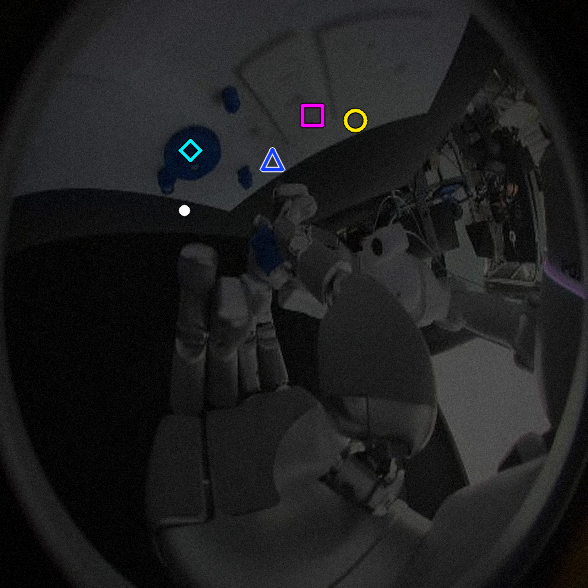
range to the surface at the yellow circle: 6.4 inches
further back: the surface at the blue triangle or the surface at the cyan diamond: the surface at the blue triangle
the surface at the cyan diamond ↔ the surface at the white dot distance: 5.3 inches
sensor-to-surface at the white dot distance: 9.0 inches
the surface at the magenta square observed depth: 5.7 inches
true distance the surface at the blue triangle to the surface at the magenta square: 3.1 inches
